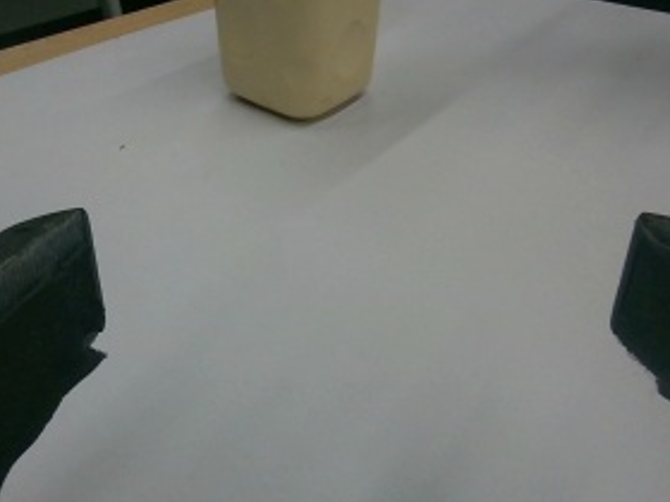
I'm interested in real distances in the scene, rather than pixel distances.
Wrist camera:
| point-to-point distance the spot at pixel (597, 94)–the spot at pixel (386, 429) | 32.1 cm |
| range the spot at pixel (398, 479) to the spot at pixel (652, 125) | 31.0 cm |
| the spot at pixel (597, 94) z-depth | 38.0 cm |
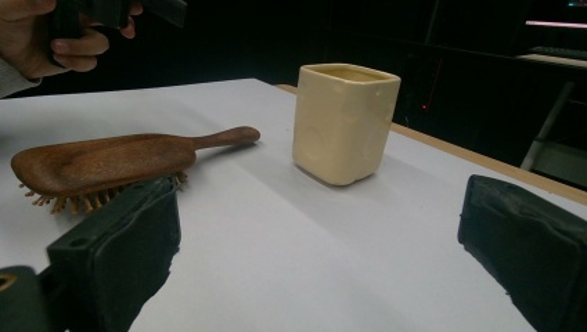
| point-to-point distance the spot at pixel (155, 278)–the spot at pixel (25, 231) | 22.2 cm |
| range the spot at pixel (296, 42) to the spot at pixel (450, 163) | 132.6 cm |
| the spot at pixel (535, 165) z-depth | 139.8 cm |
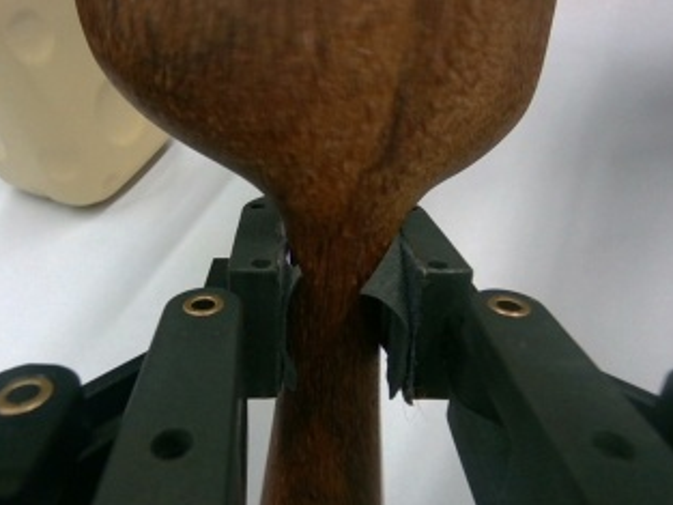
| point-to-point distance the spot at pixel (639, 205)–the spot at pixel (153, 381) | 23.0 cm |
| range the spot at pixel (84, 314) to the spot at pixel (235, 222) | 7.9 cm |
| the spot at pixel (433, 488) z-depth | 14.6 cm |
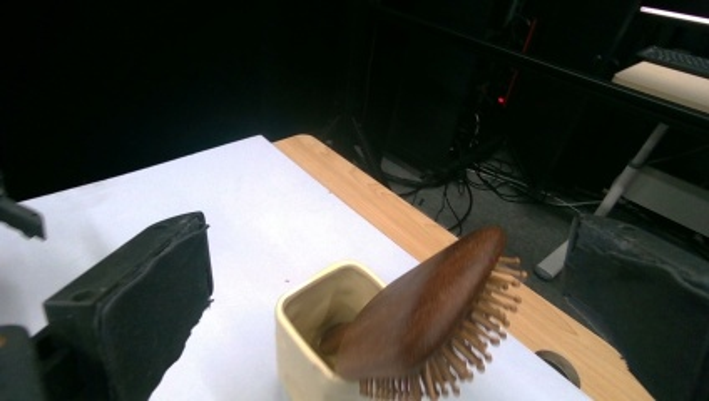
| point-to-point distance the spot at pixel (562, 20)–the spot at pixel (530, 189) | 71.3 cm |
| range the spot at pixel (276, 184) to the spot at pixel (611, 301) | 50.0 cm |
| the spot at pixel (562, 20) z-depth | 146.2 cm |
